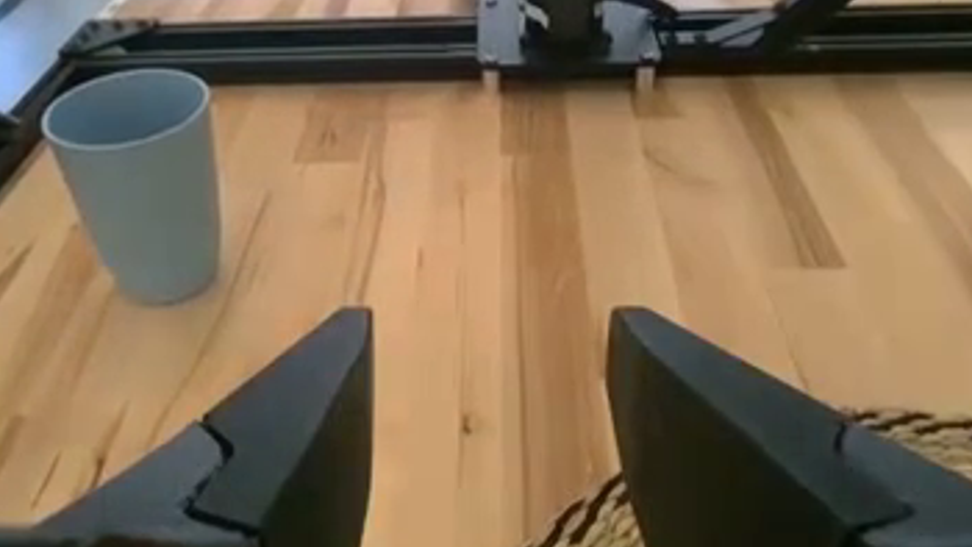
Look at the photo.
[INFO] lateral move to align with the cup: Left: 14.3 cm
[INFO] TCP advance needed to reach the cup: 30.2 cm
